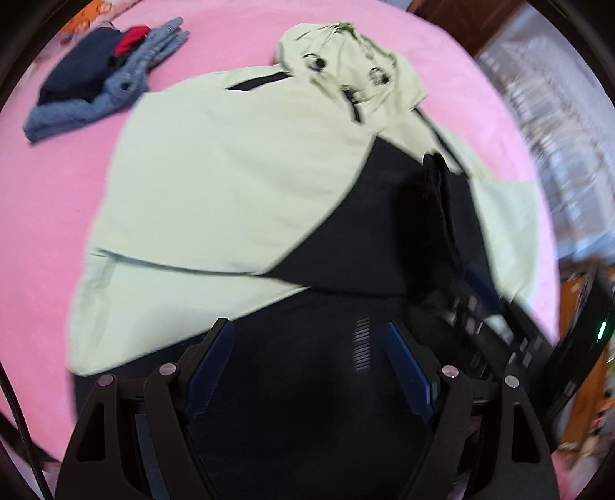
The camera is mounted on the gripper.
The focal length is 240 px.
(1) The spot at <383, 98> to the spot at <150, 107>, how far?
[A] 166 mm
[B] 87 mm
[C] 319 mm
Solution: [C]
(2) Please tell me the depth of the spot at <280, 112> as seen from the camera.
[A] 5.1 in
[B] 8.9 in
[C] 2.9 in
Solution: [B]
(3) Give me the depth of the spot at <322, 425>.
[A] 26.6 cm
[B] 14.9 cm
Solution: [B]
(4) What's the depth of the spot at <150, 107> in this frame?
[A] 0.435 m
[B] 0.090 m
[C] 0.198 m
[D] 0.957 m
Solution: [C]
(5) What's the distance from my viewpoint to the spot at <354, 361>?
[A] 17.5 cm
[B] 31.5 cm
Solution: [A]
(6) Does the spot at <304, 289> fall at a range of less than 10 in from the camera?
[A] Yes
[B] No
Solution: [A]
